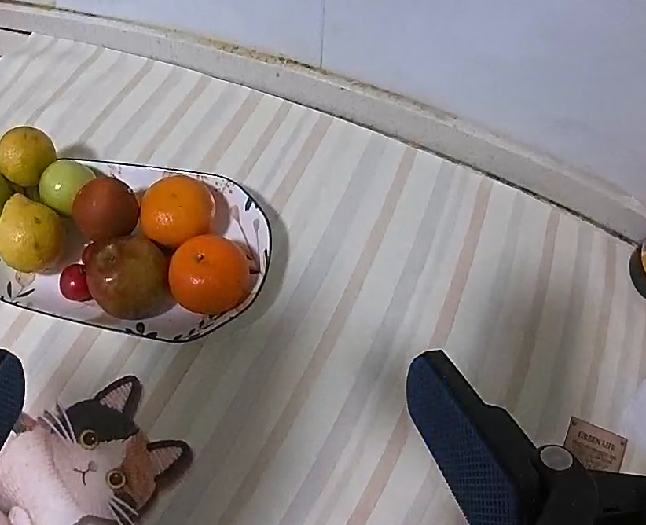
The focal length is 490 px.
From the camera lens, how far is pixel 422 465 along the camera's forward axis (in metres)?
0.345

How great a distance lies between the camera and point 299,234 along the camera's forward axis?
424 mm

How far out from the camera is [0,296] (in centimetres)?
34.0

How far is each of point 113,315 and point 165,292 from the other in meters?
0.044

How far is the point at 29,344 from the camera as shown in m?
0.352

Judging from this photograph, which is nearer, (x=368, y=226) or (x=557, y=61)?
(x=557, y=61)

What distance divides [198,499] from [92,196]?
0.245 meters

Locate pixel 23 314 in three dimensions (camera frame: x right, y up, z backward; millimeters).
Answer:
(-256, -51, -363)

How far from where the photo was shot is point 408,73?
42.4 cm

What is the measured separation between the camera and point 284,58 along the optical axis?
1.521 ft

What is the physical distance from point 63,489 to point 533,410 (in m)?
0.378

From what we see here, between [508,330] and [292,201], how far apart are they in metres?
0.226

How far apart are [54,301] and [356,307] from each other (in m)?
0.250

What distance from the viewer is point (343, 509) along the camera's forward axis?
0.326 meters

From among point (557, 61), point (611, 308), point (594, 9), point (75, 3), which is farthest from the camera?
point (75, 3)

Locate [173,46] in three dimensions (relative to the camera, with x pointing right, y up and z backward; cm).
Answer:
(-16.0, 24.1, -48.5)

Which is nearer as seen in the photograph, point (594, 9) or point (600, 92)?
point (594, 9)

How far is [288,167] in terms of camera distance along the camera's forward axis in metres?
0.456

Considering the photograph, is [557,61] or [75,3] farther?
[75,3]

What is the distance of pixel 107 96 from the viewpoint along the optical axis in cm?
48.3

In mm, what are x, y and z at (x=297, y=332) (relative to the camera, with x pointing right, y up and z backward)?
(-19, -55, -384)

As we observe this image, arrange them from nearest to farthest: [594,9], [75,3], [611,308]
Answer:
[594,9] → [611,308] → [75,3]

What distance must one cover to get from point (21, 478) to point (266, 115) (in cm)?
41.2
